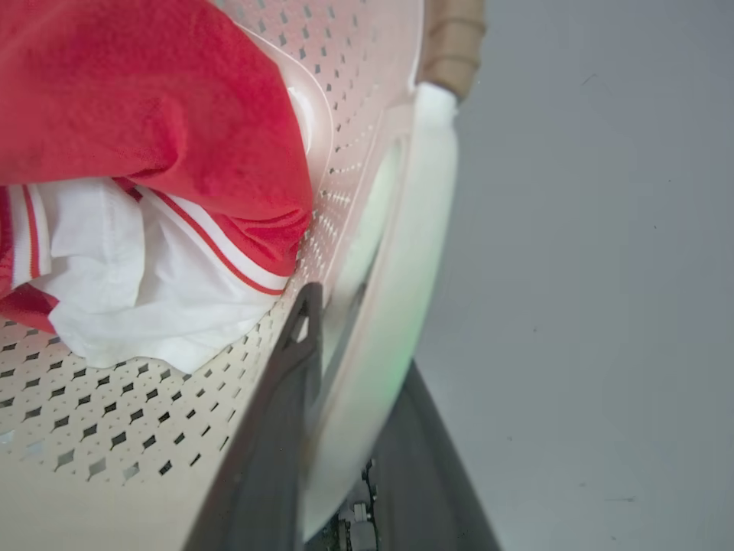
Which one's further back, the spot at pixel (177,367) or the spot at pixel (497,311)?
The spot at pixel (497,311).
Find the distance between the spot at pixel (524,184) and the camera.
Roughly 434 mm.
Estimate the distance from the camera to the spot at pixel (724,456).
Roughly 491 mm.
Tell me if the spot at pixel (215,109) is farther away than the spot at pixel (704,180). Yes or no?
No.
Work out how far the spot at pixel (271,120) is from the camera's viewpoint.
Roughly 183 mm.
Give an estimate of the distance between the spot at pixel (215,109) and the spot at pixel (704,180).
Roughly 552 mm.
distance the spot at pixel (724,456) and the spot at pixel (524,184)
Roughly 436 mm.
